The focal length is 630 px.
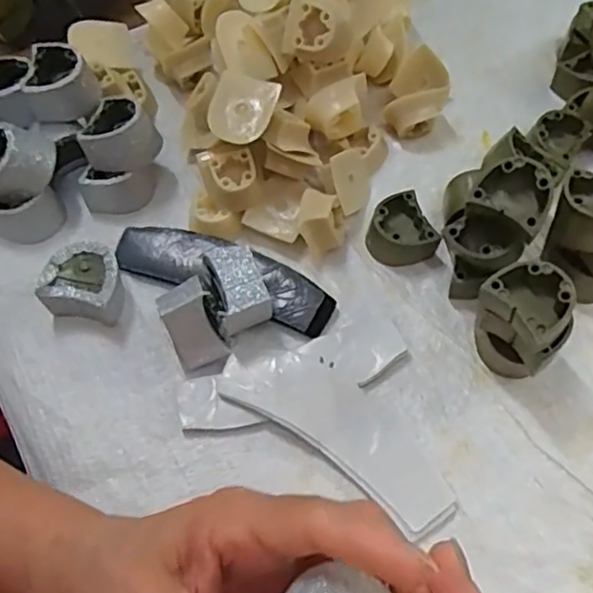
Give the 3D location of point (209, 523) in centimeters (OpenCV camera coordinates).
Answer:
(-3.2, 8.3, 23.2)

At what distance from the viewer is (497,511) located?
1.200 feet

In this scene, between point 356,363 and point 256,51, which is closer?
point 356,363

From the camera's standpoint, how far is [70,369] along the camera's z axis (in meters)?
0.412

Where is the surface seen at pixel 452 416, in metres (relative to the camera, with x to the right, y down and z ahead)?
(0.097, 0.075, 0.393)

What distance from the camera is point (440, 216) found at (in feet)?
1.497

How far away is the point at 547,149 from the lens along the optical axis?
464 mm

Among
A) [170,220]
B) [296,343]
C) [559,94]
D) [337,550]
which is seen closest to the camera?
[337,550]

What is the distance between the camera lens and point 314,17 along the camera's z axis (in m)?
0.424

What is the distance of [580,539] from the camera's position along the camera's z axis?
1.169 ft

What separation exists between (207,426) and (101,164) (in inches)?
7.99

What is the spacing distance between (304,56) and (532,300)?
227 mm

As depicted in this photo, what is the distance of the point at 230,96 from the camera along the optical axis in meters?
0.423

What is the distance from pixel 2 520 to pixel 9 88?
12.17 inches

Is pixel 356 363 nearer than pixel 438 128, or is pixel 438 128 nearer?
pixel 356 363

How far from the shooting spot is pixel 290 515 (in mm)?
216

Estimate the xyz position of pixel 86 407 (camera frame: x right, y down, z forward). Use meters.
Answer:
(-0.132, 0.070, 0.399)

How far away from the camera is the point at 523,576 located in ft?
1.148

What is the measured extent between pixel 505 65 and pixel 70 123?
0.349 m

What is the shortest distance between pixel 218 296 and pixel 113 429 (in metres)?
0.106

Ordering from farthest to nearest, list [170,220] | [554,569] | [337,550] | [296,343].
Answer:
1. [170,220]
2. [296,343]
3. [554,569]
4. [337,550]

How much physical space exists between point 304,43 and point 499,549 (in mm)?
341

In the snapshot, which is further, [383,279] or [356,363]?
[383,279]
